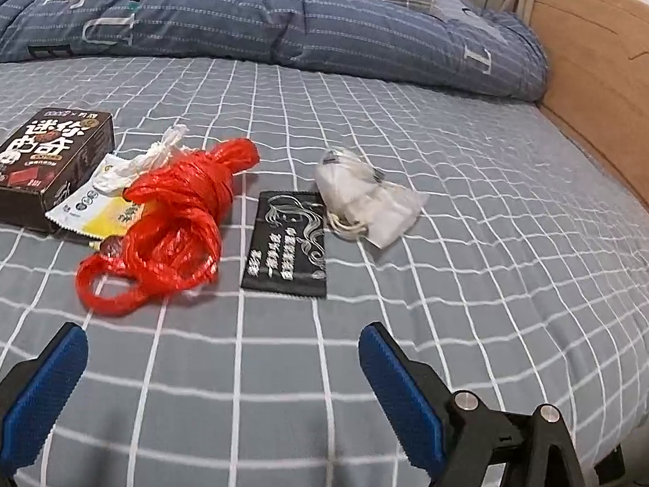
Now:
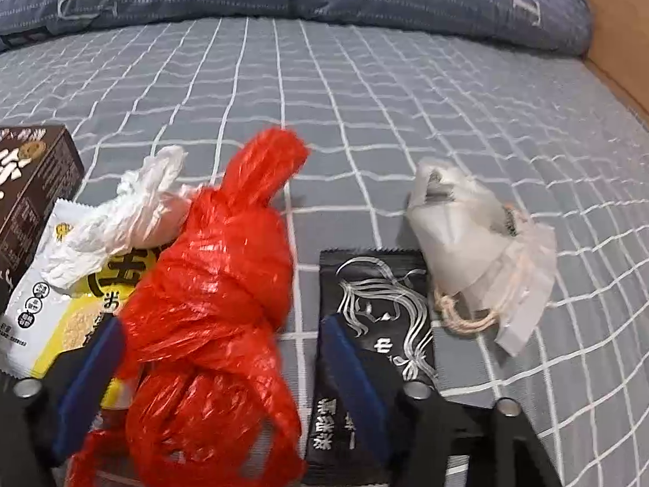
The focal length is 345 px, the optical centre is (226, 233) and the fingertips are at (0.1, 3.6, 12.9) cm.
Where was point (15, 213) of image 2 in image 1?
[79, 152]
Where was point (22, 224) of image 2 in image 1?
[81, 161]
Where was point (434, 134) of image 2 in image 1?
[356, 145]
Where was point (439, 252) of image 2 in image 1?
[327, 188]
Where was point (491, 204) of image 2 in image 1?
[365, 167]
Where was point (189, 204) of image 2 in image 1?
[185, 156]
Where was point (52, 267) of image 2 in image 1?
[101, 181]
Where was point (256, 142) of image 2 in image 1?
[228, 142]
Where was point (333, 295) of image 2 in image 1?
[264, 210]
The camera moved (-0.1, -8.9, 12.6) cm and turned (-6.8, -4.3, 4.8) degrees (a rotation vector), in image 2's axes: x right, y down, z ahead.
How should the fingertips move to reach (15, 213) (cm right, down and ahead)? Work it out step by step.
In image 1: (79, 152)
Lens distortion: too large to triangulate
Estimated depth ~ 16.6 cm
Right of the camera ~ -11.7 cm
Down from the camera ~ -1.1 cm
From the fingertips = (right, down, depth) - fingertips = (-11.7, -1.1, 16.6) - (0.1, 3.6, 12.9) = (-11.8, -4.7, 3.7) cm
Between the fingers? no
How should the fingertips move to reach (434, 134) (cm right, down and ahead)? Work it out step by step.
In image 1: (356, 145)
Lens distortion: too large to triangulate
Estimated depth ~ 26.2 cm
Right of the camera ~ 18.9 cm
Down from the camera ~ -9.0 cm
From the fingertips = (right, down, depth) - fingertips = (18.9, -9.0, 26.2) - (0.1, 3.6, 12.9) = (18.8, -12.6, 13.3) cm
Between the fingers? no
